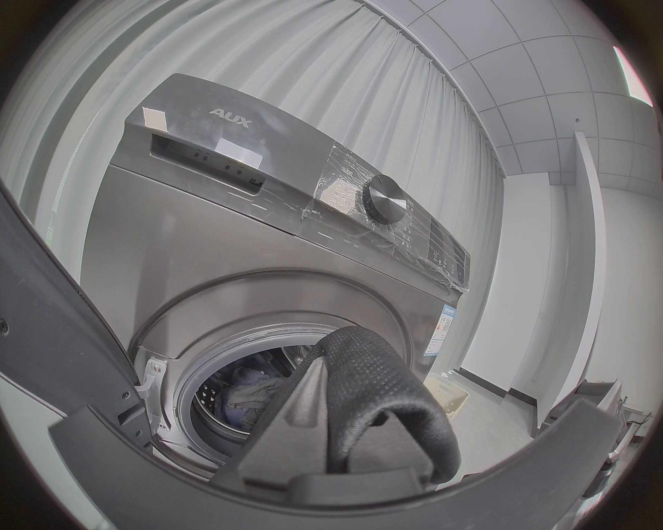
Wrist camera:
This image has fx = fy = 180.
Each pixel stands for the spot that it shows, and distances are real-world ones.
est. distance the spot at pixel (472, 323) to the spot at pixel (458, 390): 153.0 cm
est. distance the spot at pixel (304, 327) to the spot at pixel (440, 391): 105.4 cm
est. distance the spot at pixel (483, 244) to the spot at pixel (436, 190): 112.4 cm
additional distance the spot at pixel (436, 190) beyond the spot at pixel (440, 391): 31.5 cm
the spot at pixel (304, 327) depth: 20.2 cm
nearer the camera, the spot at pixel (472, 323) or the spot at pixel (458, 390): The spot at pixel (458, 390)
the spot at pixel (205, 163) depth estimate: 13.0 cm
